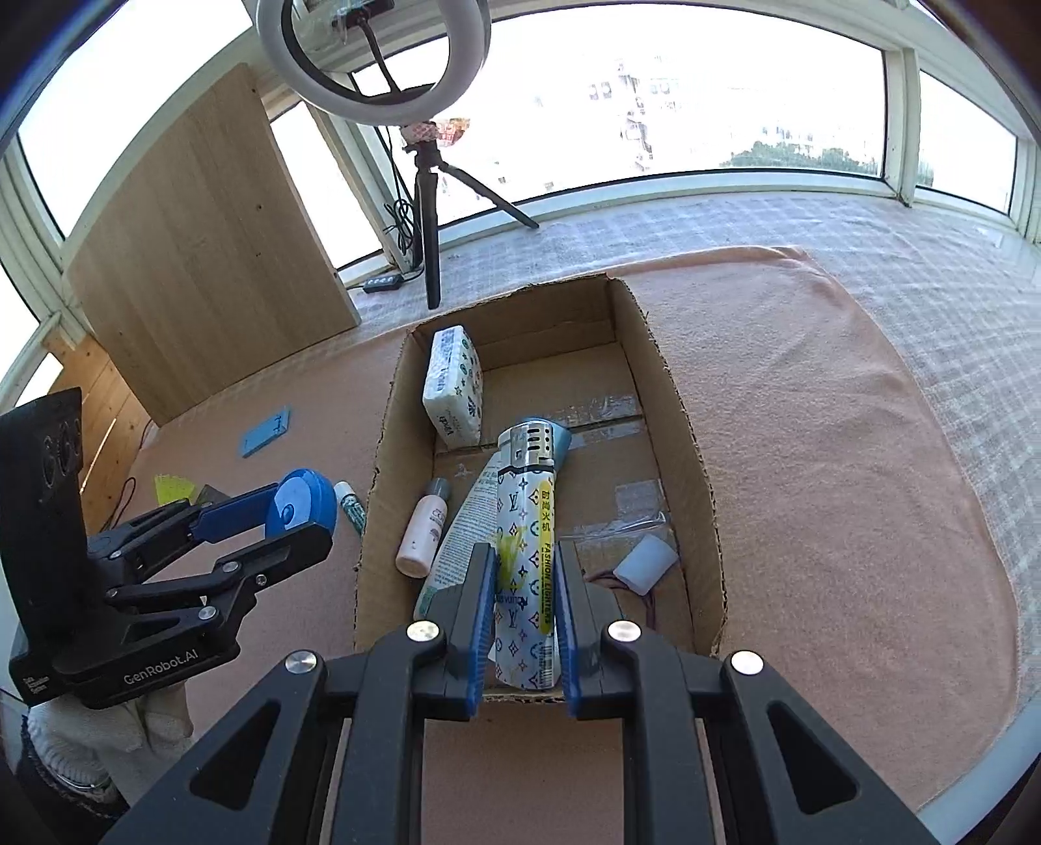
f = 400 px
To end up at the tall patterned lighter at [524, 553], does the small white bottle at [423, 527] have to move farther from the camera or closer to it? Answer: closer
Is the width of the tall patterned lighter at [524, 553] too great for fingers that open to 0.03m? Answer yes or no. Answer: no
